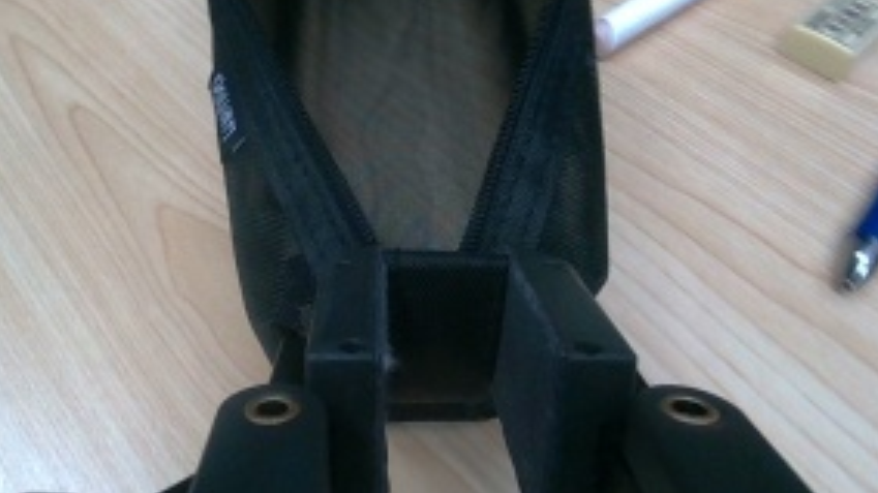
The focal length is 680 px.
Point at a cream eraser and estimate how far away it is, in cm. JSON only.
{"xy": [826, 41], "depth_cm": 22.5}
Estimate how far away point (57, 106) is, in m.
0.233
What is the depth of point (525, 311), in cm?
8.7
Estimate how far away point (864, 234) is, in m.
0.187
